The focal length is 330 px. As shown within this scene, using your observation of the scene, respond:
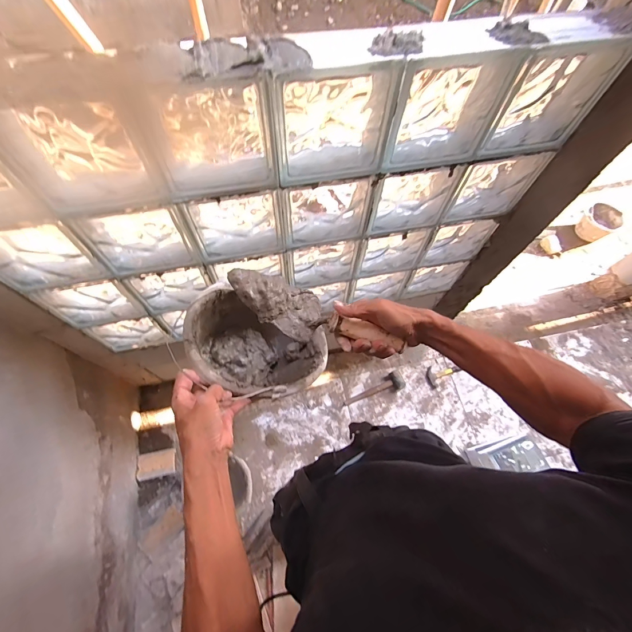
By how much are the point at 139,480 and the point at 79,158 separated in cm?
122.4

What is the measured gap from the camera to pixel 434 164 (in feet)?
2.061

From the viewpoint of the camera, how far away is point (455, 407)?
1.434 metres

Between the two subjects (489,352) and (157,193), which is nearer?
(489,352)

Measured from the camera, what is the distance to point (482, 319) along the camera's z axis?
5.588ft

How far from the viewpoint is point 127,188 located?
53.6 centimetres

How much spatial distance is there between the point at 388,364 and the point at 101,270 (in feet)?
3.913

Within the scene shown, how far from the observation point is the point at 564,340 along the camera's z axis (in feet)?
5.251

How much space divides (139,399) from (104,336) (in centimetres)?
57.5

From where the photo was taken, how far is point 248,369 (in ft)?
2.074

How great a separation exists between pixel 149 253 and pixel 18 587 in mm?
756

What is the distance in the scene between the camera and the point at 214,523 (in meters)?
0.361

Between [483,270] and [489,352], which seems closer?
[489,352]

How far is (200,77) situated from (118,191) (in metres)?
0.239

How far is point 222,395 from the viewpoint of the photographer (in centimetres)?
43.3

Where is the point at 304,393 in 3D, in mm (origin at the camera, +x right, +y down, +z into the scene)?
(-52, 344, 1448)

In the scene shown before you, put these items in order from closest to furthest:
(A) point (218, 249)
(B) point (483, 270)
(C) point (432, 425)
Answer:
(A) point (218, 249) < (B) point (483, 270) < (C) point (432, 425)

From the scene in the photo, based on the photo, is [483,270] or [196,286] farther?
[483,270]

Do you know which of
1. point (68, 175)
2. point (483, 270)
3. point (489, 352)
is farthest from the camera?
point (483, 270)

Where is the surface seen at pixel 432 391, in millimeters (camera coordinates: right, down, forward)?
(523, 341, 1466)

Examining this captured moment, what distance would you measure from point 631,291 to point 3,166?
229.3 centimetres

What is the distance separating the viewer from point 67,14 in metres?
1.297

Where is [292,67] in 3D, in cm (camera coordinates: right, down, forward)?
(-3.1, -32.5, 42.7)
